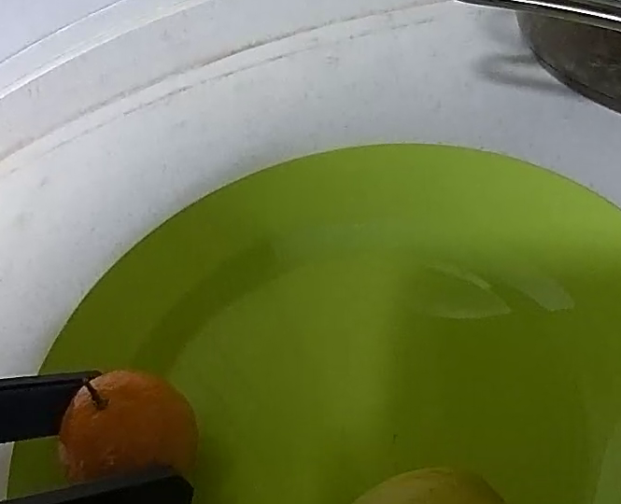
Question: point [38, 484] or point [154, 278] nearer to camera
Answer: point [38, 484]

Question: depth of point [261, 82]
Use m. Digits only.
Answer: 0.325

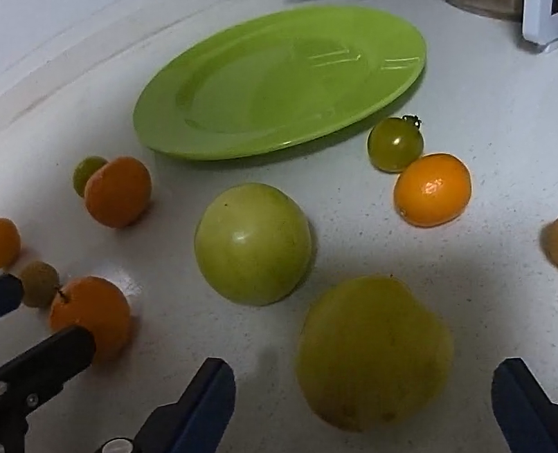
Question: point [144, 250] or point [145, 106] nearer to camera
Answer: point [144, 250]

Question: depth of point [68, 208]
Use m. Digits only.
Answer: 0.281

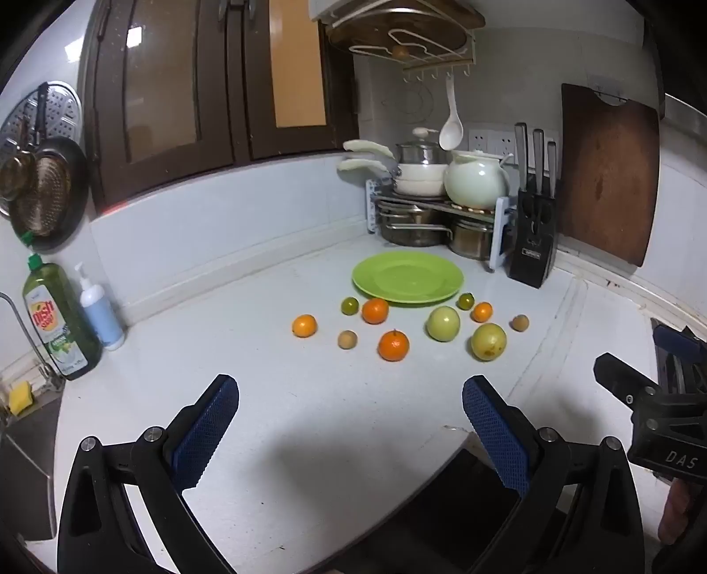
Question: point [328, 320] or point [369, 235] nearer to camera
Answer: point [328, 320]

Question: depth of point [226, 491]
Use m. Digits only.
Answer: 0.194

